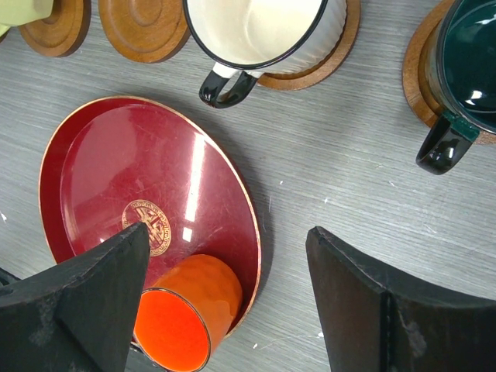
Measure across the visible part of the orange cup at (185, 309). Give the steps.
Physical span ≈ 8.0 cm
Edges: (152, 287), (224, 335)
Apparent span = √((224 - 152)² + (335 - 287)²) = 87 px
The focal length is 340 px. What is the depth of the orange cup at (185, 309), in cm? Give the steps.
Distance from the camera = focal length × physical span / apparent span = 340 × 8.0 / 87 = 31.3 cm
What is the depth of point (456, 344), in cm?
5.2
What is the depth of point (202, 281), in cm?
31.5
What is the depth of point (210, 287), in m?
0.315
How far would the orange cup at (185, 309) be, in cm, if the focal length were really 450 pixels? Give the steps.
Distance from the camera = focal length × physical span / apparent span = 450 × 8.0 / 87 = 41.4 cm
